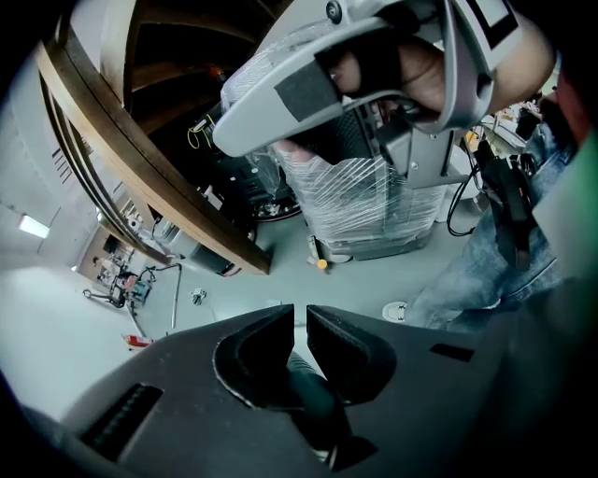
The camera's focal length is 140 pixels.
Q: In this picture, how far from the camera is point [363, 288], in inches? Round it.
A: 36
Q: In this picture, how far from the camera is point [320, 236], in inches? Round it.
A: 32
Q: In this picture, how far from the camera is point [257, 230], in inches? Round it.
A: 63
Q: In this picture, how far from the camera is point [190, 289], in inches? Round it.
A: 61
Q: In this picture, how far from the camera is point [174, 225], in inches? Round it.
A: 32
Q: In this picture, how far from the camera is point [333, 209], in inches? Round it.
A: 24
